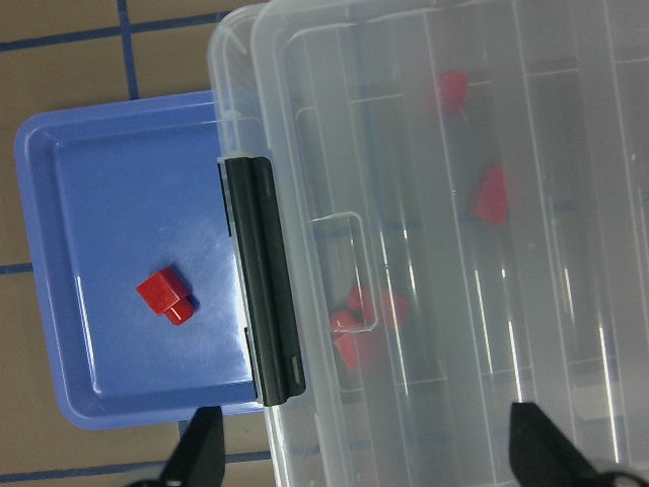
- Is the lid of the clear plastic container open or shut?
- shut
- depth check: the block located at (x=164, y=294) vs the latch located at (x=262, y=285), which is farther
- The block.
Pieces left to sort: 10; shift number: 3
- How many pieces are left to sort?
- 10 pieces
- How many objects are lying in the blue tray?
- one
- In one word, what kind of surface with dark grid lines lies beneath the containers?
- tiles
